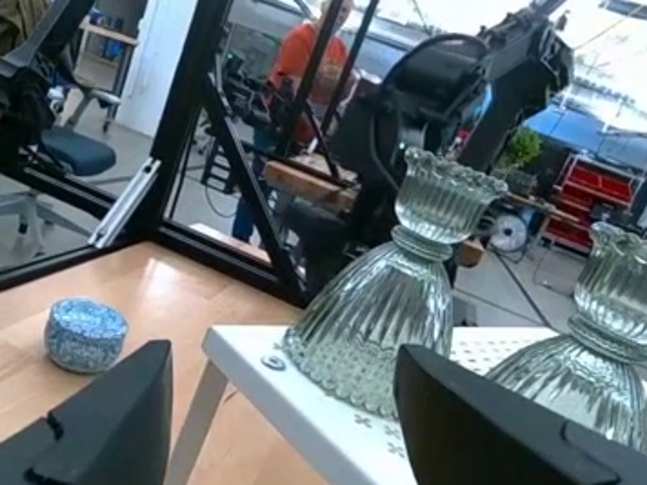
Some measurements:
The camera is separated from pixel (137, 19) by 488.8 cm.
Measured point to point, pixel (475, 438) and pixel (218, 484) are 33.9 cm apart.
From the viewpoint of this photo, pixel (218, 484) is 37.8 cm away.
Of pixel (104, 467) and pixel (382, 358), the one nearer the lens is pixel (104, 467).
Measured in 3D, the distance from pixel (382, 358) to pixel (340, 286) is 3.3 cm.
